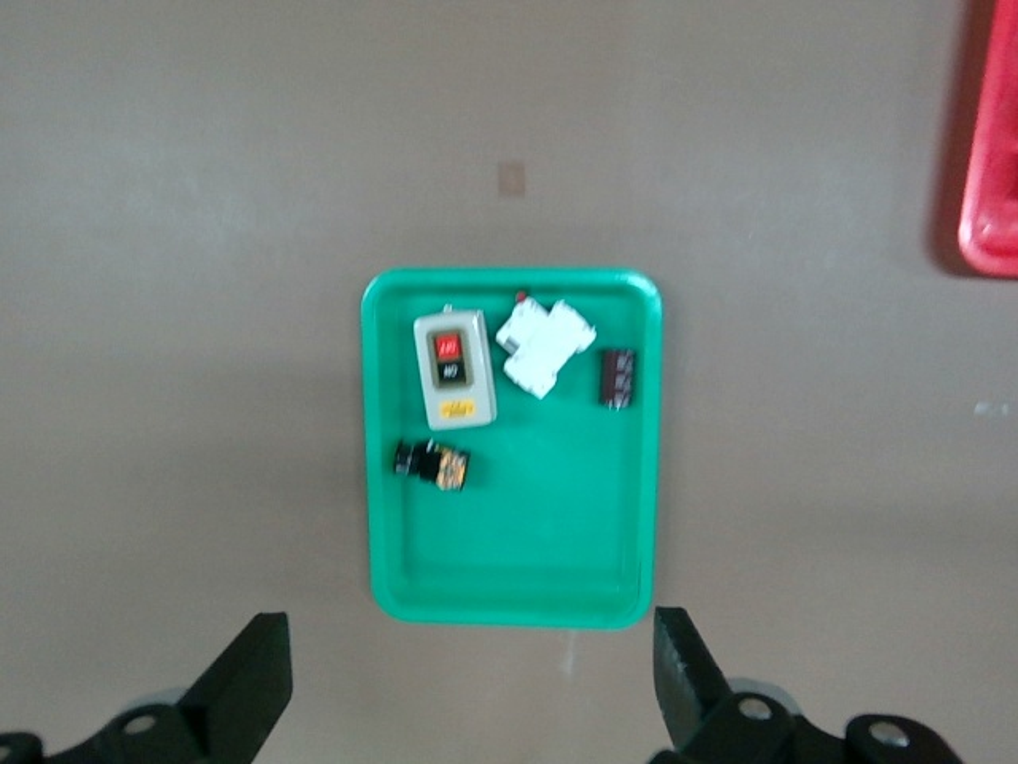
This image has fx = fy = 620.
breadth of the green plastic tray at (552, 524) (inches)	10.3
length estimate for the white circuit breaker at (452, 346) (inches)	4.1
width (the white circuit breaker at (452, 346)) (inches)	2.4
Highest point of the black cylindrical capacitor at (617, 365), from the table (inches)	1.1
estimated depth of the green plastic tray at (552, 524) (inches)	23.3
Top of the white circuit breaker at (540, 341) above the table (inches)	1.4
